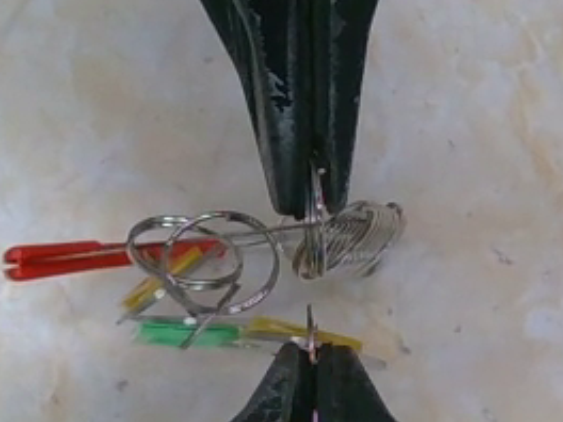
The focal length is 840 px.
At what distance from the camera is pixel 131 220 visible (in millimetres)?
291

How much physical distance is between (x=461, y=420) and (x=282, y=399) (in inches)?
8.32

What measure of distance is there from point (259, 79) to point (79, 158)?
16.5 cm

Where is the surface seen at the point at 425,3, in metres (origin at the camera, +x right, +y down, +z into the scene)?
(0.057, -0.081, 0.329)

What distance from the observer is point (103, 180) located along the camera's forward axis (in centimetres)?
29.1

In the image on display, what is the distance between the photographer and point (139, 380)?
28.3 cm

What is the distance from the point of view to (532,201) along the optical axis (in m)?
0.326

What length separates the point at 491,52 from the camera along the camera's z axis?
0.332 m

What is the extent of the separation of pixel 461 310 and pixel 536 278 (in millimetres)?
35

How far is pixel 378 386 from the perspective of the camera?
301 mm

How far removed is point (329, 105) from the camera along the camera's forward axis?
0.461 feet

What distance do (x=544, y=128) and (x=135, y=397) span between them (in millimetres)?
189

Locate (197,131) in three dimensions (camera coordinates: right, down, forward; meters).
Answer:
(-0.029, -0.028, 0.301)

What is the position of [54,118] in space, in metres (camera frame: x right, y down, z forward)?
(-0.076, -0.031, 0.291)

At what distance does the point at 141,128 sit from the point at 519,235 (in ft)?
0.488

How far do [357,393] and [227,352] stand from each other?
0.180 meters

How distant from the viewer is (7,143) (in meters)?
0.287

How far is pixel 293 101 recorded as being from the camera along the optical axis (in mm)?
138
